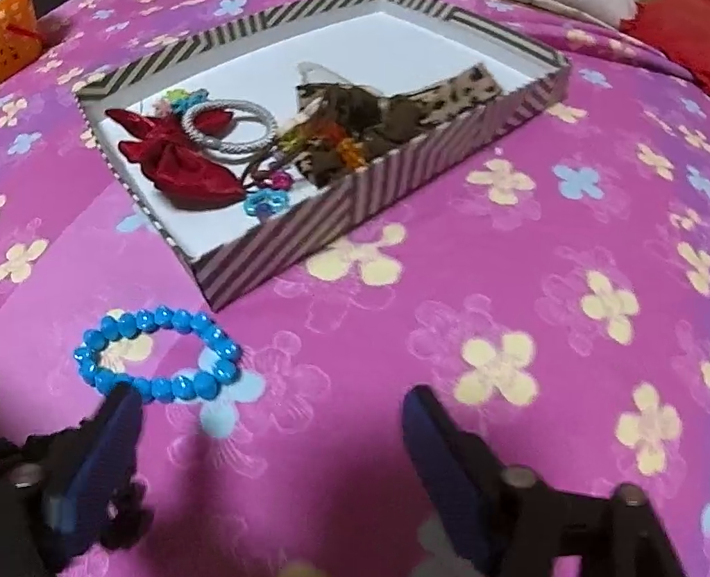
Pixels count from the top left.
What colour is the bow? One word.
Red

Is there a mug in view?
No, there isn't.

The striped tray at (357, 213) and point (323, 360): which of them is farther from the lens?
My answer is the striped tray at (357, 213).

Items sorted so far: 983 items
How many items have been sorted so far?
983 items have been sorted so far.

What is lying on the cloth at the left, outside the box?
It is a beaded bracelet.

